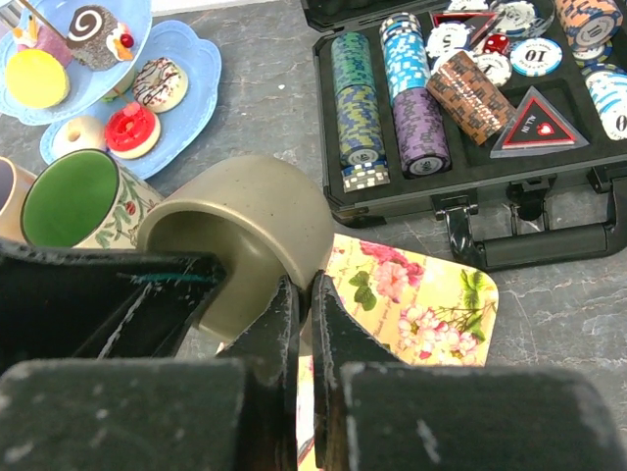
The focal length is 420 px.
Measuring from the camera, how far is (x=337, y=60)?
409 mm

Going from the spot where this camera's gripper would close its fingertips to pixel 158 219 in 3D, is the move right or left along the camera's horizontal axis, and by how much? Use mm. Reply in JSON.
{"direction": "left", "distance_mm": 50}

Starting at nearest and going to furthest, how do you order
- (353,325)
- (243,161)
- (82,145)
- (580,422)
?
(580,422)
(353,325)
(243,161)
(82,145)

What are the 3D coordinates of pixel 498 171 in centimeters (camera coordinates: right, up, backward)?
(14.5, 5.0, -33.2)

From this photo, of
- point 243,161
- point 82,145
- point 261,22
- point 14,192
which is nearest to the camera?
point 243,161

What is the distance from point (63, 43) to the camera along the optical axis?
445 millimetres

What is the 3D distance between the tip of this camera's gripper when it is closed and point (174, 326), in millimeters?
52

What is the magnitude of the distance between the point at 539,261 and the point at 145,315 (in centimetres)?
30.2

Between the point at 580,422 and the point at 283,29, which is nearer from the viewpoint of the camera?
the point at 580,422

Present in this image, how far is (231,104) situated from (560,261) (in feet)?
1.279

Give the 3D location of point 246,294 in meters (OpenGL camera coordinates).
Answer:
(-0.028, -0.025, -0.179)

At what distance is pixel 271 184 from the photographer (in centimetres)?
14.4

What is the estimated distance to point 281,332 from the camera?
9.2cm

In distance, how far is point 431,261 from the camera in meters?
0.358

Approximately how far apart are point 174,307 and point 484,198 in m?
0.278

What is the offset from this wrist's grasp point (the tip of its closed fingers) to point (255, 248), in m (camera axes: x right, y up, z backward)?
(-0.023, 0.012, -0.032)

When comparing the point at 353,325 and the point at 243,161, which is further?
the point at 243,161

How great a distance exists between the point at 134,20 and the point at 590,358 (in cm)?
51.4

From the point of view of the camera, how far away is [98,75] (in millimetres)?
441

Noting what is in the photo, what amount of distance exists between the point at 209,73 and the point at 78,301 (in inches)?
18.34

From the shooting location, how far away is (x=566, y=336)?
0.321 metres

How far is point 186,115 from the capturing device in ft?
1.705

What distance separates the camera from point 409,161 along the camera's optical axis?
1.135 feet

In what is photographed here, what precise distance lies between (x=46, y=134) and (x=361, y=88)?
43.6 centimetres

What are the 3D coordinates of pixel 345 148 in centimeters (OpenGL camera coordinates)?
(2.8, 7.5, -36.7)

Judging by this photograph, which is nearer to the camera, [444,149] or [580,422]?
[580,422]

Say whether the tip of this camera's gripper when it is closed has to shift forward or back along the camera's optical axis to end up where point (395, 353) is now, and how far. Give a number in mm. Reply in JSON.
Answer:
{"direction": "forward", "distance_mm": 195}
